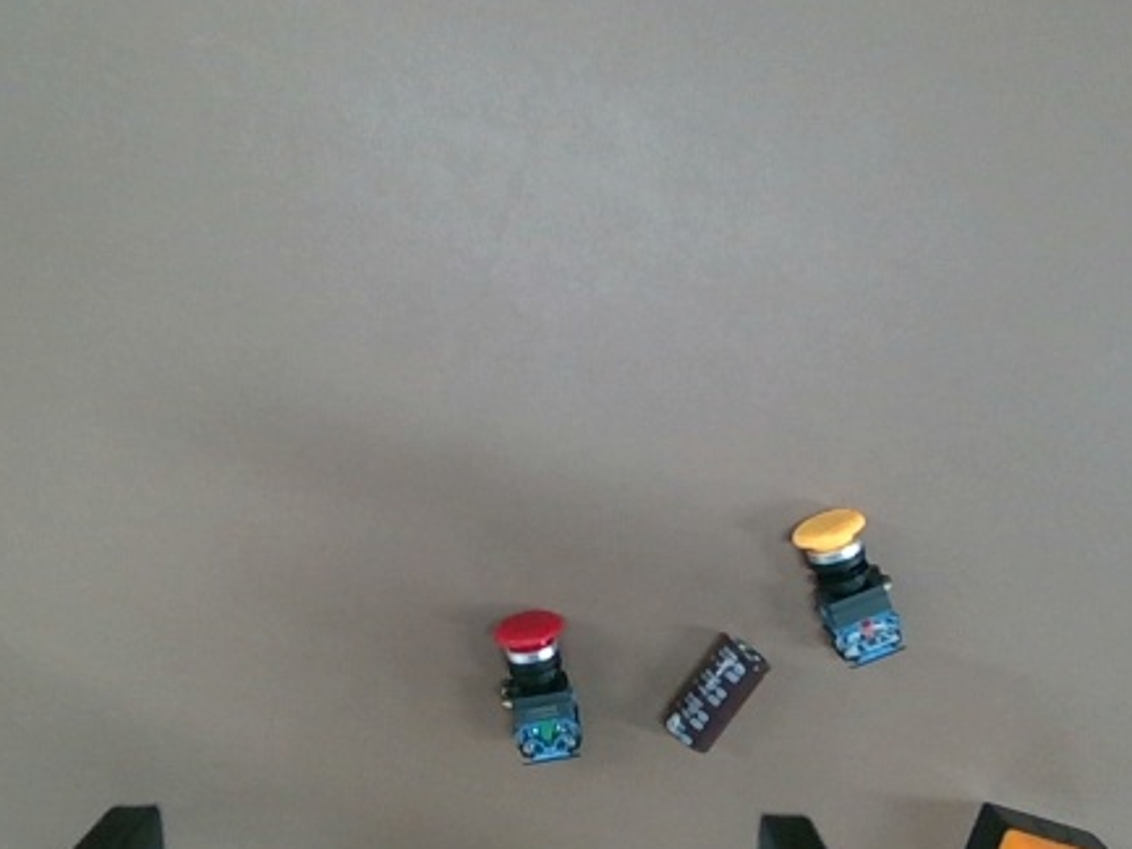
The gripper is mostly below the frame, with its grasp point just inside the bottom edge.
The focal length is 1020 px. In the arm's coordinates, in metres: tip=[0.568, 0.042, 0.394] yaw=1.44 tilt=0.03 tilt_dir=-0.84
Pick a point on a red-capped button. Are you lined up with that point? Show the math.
Red-capped button: pixel (534, 630)
Where the gripper would land: (523, 482)
Offset right in the image ≈ 0.005 m
Offset up in the image ≈ -0.077 m
Image right, in the arm's axes = (cos(yaw), sin(yaw)) = (cos(1.44), sin(1.44)) = (0.130, 0.991)
Image up, in the arm's axes = (-sin(yaw), cos(yaw)) = (-0.991, 0.130)
Move = offset right × image right + offset up × image up = 0.005 × (0.130, 0.991) + (-0.077) × (-0.991, 0.130) = (0.077, -0.005) m
New position = tip + move = (0.568, 0.042) + (0.077, -0.005) = (0.645, 0.037) m
Length of the move = √(0.077² + (-0.005)²) = 0.077 m
Lined up (within 0.02 m)? 0.077 ≥ 0.02, so no
